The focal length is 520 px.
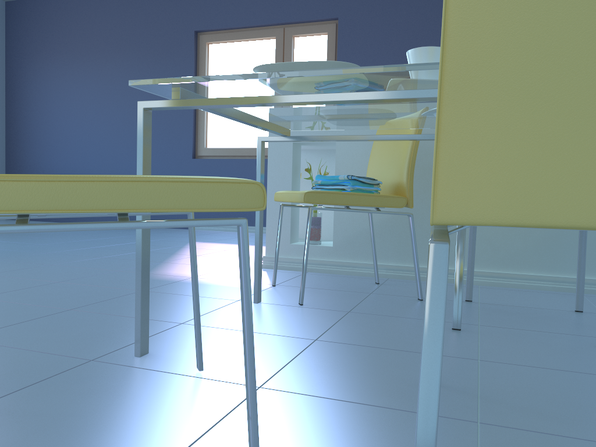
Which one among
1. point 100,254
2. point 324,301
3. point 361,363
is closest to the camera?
point 361,363

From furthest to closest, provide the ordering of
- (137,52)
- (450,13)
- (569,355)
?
(137,52) > (569,355) > (450,13)

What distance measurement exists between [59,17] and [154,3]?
48.5 inches

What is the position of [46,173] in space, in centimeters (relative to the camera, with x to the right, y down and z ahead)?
(-282, -57, 580)

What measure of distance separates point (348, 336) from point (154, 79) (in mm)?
781

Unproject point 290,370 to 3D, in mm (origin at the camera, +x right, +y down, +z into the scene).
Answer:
(-15, 304, 1068)

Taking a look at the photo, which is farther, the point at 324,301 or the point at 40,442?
the point at 324,301

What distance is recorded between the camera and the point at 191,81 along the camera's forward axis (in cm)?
102

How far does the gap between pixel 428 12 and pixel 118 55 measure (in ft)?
10.4

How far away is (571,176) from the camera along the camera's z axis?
1.78 ft

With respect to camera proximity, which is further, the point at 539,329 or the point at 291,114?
the point at 539,329

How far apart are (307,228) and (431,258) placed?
1.12 m

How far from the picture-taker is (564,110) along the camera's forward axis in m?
0.54

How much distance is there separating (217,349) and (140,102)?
578 mm

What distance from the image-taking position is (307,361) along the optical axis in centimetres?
113

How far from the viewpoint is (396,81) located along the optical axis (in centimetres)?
96

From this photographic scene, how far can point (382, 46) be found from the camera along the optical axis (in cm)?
451

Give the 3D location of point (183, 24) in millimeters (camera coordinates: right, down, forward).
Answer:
(-1142, -1990, 5153)

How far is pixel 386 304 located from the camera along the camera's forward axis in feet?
5.82

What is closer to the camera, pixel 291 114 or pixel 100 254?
pixel 291 114

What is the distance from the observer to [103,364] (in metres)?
1.07

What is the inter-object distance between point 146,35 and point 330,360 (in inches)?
197

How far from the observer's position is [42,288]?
1.87m
